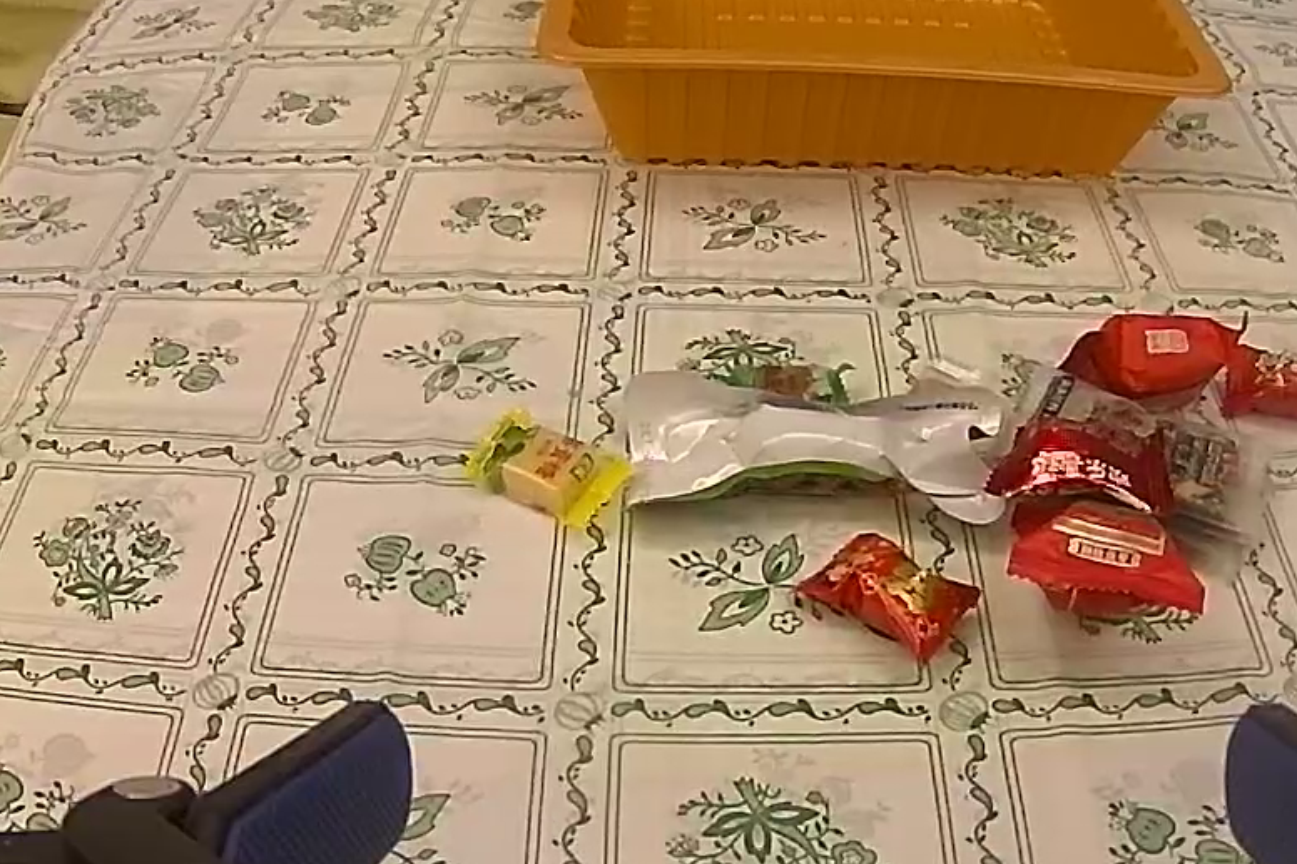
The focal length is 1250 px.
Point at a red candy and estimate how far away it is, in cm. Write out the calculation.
Position in the image: (866, 580)
Edge pixels: (830, 561), (955, 627)
Apparent span = sqrt((955 - 830)^2 + (627 - 561)^2) = 141 px
Physical span ≈ 4.0 cm
Depth = focal length * physical span / apparent span = 1250 * 4.0 / 141 = 35.5 cm
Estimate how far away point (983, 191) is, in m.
0.512
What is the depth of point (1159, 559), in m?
0.319
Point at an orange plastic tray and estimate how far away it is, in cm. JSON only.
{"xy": [736, 7], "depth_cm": 61.0}
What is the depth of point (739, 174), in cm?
50.7
